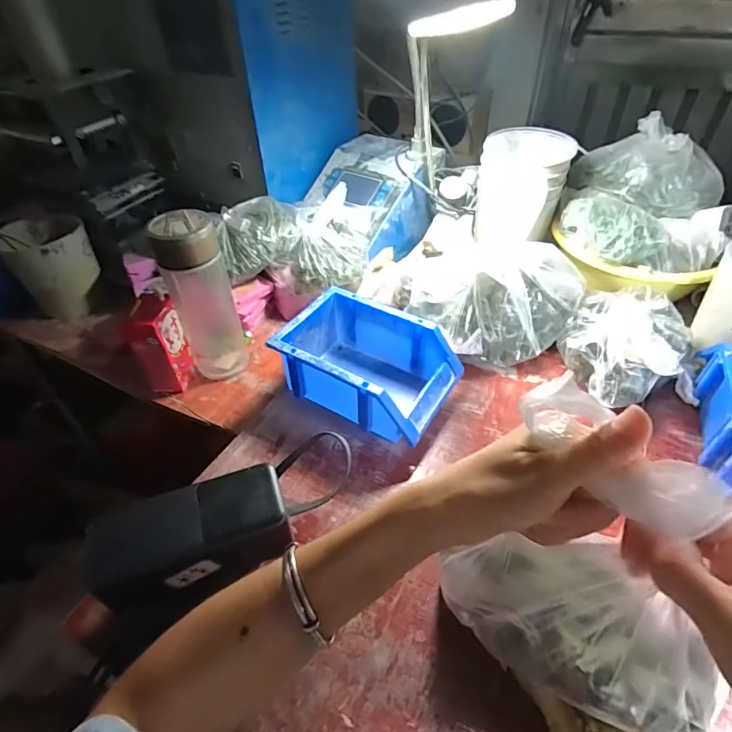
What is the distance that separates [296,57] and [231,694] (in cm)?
71.9

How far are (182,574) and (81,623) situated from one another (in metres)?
0.125

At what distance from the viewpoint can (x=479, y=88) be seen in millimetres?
1090

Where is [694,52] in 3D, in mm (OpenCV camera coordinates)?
(725, -692, 993)

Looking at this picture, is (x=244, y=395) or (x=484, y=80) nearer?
(x=244, y=395)

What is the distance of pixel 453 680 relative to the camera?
328 millimetres

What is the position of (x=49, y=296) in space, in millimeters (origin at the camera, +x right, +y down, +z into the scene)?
(-465, -101, 661)

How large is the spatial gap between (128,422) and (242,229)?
31.40 inches

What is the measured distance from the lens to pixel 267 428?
483mm

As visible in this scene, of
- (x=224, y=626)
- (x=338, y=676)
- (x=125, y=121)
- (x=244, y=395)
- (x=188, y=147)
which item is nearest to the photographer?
(x=224, y=626)

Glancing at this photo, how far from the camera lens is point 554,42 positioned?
3.461ft

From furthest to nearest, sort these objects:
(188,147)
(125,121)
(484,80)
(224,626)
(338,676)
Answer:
1. (484,80)
2. (188,147)
3. (125,121)
4. (338,676)
5. (224,626)

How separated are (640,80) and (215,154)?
1012 mm

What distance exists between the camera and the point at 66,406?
1.070 meters

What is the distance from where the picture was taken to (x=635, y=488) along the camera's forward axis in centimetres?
20.4

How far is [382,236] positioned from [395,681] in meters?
0.554

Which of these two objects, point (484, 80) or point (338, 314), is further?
point (484, 80)

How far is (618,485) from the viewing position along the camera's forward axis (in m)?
0.208

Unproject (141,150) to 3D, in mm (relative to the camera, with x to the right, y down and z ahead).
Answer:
(-334, -321, 670)

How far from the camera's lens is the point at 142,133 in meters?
0.663

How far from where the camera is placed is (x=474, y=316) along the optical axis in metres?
0.509

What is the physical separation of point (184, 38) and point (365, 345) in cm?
47.4

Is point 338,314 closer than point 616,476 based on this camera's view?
No
